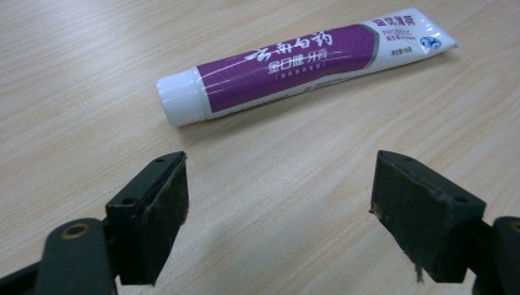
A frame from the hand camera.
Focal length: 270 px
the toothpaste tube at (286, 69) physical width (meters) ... 0.03
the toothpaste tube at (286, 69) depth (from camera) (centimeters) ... 15
